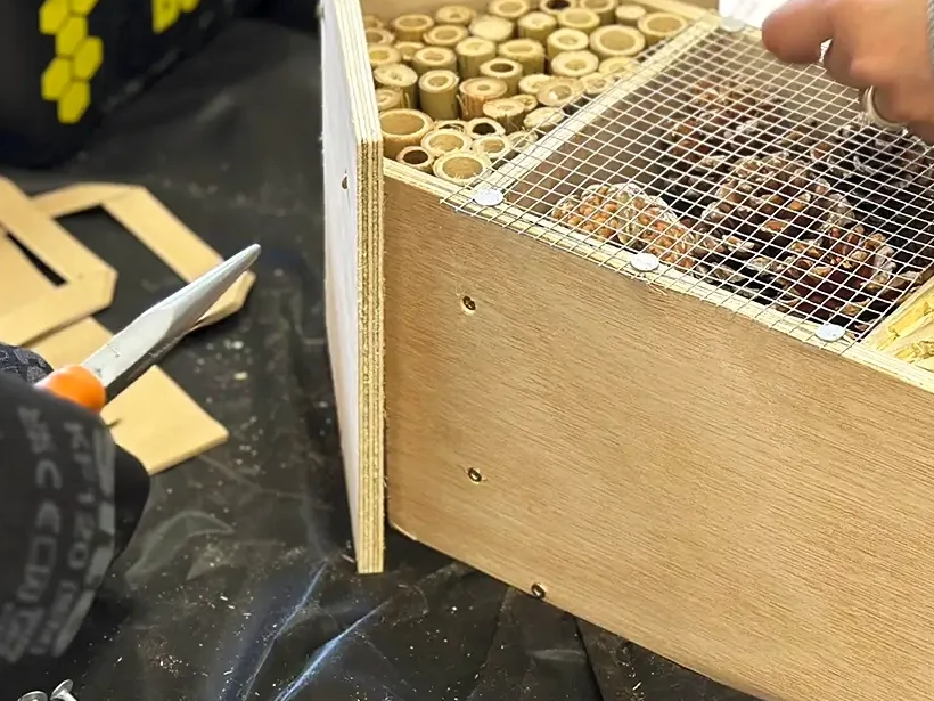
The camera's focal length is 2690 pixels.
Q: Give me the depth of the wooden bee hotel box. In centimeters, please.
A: approximately 79.4 cm
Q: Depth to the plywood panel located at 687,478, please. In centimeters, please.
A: approximately 83.2 cm
